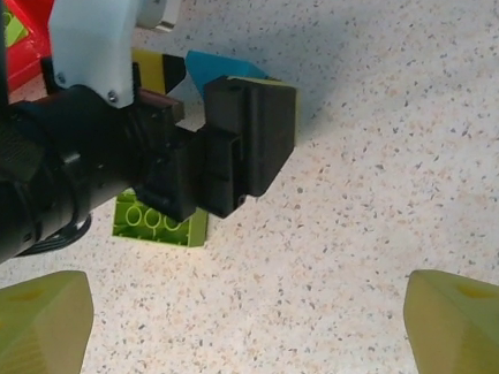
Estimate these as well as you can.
With respect to the fingers, the lime green lego at (x=137, y=221) is located on the left.
For the fingertips to be even with the lime green lego at (x=137, y=221), the arm must advance 175 millimeters.
